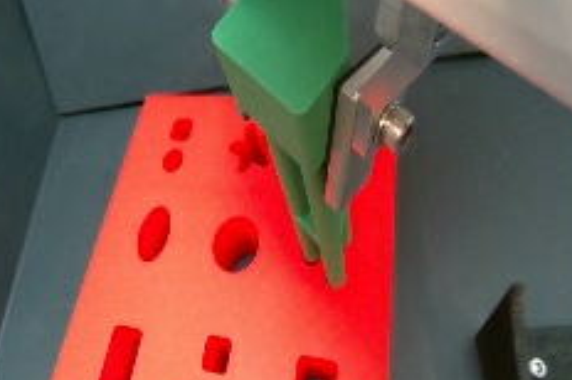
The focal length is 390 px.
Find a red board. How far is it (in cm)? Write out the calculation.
Pixel: (183, 359)
Opposite edges: (93, 254), (388, 346)
Size in the image = sqrt((388 - 93)^2 + (346 - 254)^2) = 309 px
Actual size: about 22.8 cm
Distance = focal length * actual size / size in the image = 390 * 22.8 / 309 = 28.8 cm
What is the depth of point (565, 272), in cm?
28.8
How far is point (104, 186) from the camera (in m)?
0.399
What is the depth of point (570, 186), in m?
0.313
